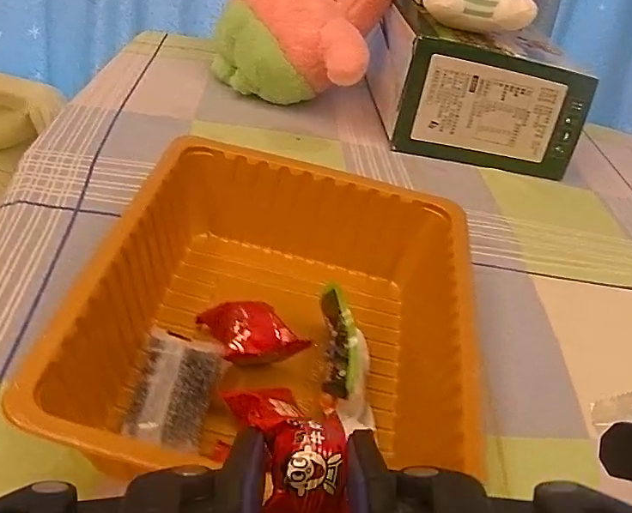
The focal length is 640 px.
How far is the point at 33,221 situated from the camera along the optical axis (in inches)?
17.55

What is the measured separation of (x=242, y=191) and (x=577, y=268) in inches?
11.92

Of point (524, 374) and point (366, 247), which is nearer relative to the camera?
point (524, 374)

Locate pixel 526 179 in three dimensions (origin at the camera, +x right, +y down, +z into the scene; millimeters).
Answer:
(226, -84, 660)

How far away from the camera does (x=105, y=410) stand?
31.9cm

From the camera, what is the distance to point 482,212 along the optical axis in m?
0.580

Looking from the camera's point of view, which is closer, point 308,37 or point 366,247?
point 366,247

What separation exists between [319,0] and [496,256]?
0.330m

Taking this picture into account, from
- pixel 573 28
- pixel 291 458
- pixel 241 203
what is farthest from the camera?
pixel 573 28

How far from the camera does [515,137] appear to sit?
25.28 inches

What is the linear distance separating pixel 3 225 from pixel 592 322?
18.30 inches

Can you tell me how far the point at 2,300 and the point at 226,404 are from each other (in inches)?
6.51

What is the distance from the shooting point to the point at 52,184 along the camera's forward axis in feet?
1.588

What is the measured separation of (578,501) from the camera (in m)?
0.087

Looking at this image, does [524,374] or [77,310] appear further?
[524,374]

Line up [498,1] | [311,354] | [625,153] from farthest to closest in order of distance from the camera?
[625,153]
[498,1]
[311,354]

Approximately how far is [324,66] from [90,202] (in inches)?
11.32

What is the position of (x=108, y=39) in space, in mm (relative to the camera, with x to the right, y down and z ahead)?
(-379, -404, 1090)

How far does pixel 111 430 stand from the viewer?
31.8cm

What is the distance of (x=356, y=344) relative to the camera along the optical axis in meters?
0.365

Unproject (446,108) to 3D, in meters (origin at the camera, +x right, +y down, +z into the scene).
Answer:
(0.131, -0.149, 0.622)

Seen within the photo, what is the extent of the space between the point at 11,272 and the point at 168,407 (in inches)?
6.69

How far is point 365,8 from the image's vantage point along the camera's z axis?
0.675 m
